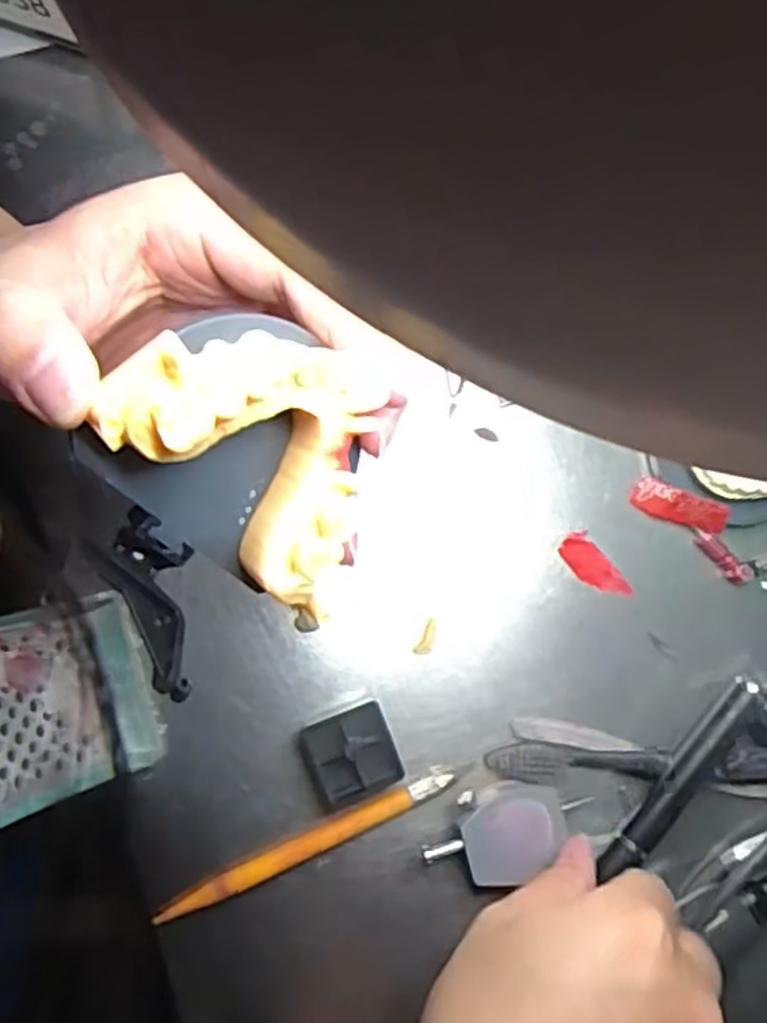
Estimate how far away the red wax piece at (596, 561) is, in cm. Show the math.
Opposite edges: (571, 532), (627, 596)
Physical span across the view: about 3.8 cm
Span in pixels = sqrt((627 - 571)^2 + (596 - 532)^2) = 85 px
Focal length: about 820 px
Distance = focal length * physical span / span in pixels = 820 * 3.8 / 85 = 36.7 cm
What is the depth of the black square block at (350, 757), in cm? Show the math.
Opposite edges: (307, 773), (393, 739)
Physical span across the view: about 3.9 cm
Span in pixels = sqrt((393 - 307)^2 + (773 - 739)^2) = 92 px
Distance = focal length * physical span / span in pixels = 820 * 3.9 / 92 = 34.8 cm
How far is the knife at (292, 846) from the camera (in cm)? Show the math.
Opposite edges: (153, 923), (460, 772)
Physical span across the view: about 14.1 cm
Span in pixels = sqrt((460 - 153)^2 + (923 - 772)^2) = 342 px
Distance = focal length * physical span / span in pixels = 820 * 14.1 / 342 = 33.8 cm
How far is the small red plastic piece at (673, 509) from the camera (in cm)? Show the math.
Opposite edges: (631, 490), (726, 525)
Physical span across the view: about 4.5 cm
Span in pixels = sqrt((726 - 631)^2 + (525 - 490)^2) = 101 px
Distance = focal length * physical span / span in pixels = 820 * 4.5 / 101 = 36.5 cm
